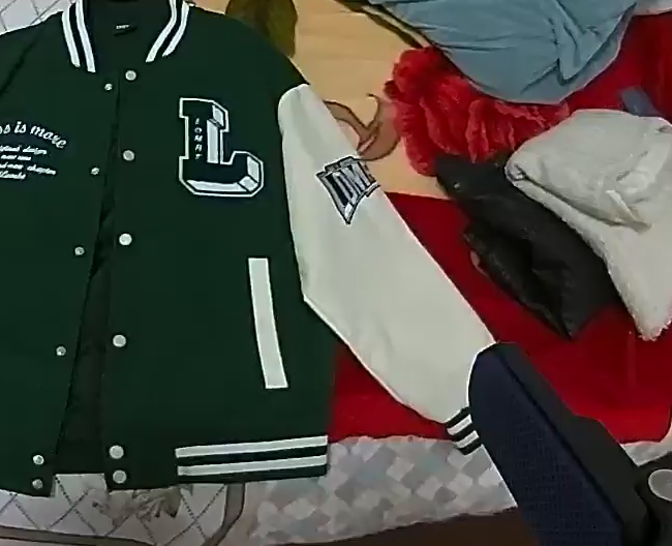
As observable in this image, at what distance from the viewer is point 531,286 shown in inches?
36.40

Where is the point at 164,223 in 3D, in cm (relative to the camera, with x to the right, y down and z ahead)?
(-22.0, -6.2, 79.8)

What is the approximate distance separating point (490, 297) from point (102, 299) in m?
0.543

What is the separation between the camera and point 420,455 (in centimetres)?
81.9

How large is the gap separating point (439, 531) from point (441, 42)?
0.973m

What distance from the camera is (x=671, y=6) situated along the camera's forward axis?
3.884 ft

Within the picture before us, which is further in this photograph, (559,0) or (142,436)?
(559,0)

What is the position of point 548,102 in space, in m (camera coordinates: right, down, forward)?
(0.391, -0.287, 1.074)

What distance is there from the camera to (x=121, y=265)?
0.762 meters

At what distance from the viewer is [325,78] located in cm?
99.1

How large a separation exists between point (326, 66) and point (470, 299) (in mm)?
436

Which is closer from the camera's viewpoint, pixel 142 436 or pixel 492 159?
pixel 142 436

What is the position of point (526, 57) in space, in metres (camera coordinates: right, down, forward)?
(0.338, -0.351, 1.014)

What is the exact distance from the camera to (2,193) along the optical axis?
74.5 cm

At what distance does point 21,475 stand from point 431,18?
0.920 meters

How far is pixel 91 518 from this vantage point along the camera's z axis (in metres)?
0.672

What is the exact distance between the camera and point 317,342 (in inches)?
31.42

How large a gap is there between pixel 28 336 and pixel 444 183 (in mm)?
634

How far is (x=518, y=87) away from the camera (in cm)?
104.1

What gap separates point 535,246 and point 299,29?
522 millimetres
